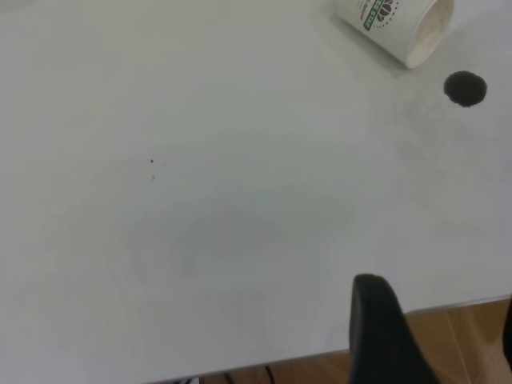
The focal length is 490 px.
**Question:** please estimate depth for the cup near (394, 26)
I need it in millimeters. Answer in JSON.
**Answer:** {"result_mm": 552}

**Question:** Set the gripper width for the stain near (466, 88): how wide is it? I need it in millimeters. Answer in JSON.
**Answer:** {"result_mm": 48}

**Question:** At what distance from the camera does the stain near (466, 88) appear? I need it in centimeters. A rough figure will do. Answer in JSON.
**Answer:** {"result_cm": 59}

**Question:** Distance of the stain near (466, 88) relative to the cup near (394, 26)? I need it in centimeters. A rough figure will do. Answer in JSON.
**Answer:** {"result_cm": 12}

